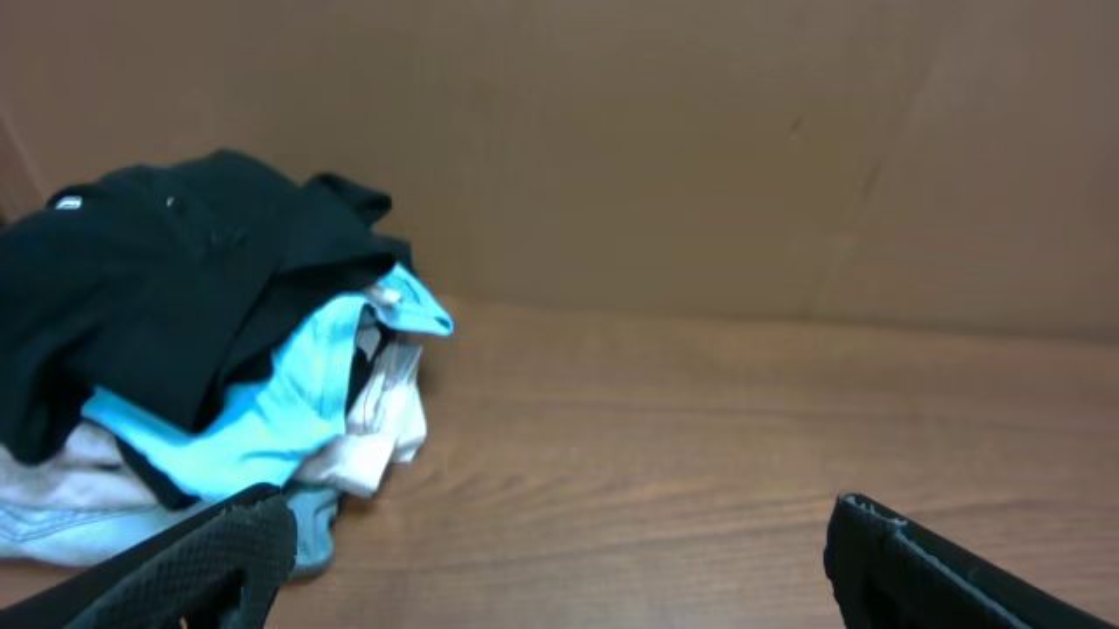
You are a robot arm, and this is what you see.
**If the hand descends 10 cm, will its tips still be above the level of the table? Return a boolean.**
true

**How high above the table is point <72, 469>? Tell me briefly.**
It's 5.4 cm up.

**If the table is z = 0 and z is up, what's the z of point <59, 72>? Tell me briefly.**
It's 21.0 cm up.

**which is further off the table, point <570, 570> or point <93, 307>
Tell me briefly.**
It's point <93, 307>.

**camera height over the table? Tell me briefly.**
The camera is at 33.6 cm.

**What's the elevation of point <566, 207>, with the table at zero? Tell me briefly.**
It's 12.2 cm up.

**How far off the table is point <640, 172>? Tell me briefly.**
Its height is 16.5 cm.

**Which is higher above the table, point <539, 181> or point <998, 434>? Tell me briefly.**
It's point <539, 181>.

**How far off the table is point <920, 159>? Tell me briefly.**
It's 20.4 cm up.

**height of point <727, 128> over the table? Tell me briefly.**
It's 21.5 cm up.

